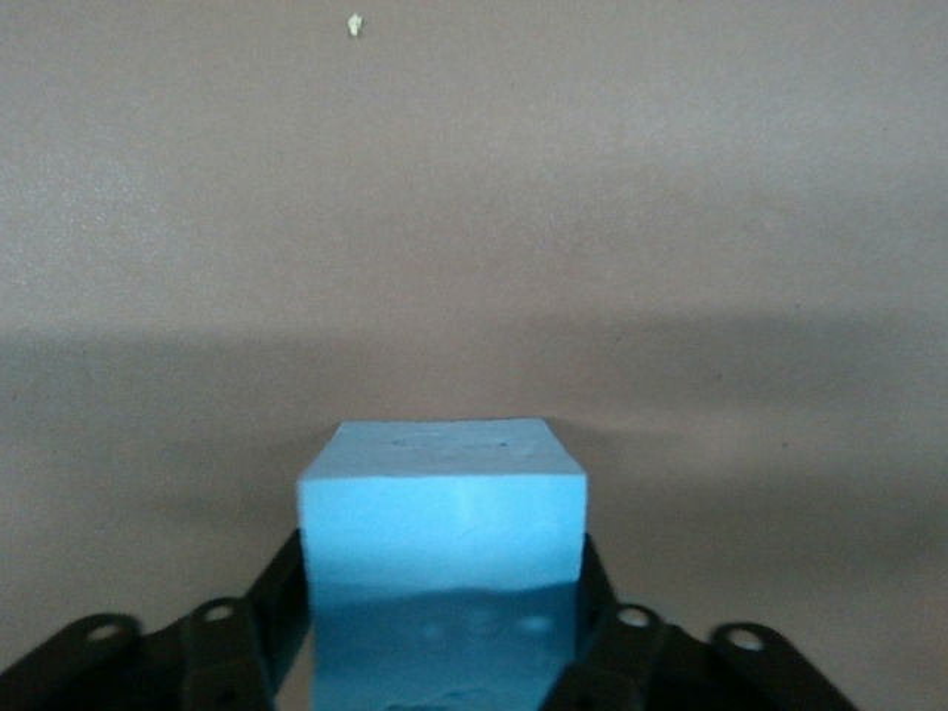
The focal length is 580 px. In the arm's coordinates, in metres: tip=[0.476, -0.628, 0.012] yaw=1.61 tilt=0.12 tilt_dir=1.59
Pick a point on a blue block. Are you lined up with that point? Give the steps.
Blue block: pixel (442, 511)
Going straight down, the gripper lands at: (442, 578)
Error right in the image ≈ -0.002 m
Error up in the image ≈ 0.033 m
Image right, in the arm's axes = (cos(yaw), sin(yaw)) = (cos(1.61), sin(1.61)) = (-0.039, 0.999)
Image up, in the arm's axes = (-sin(yaw), cos(yaw)) = (-0.999, -0.039)
Move = error right · image right + error up · image up = -0.002 · (-0.039, 0.999) + 0.033 · (-0.999, -0.039) = (-0.033, -0.003) m
Target = tip + move = (0.476, -0.628) + (-0.033, -0.003) = (0.443, -0.631) m
Distance to move = √((-0.033)² + (-0.003)²) = 0.033 m
Lined up (within 0.02 m)? 0.033 ≥ 0.02, so no
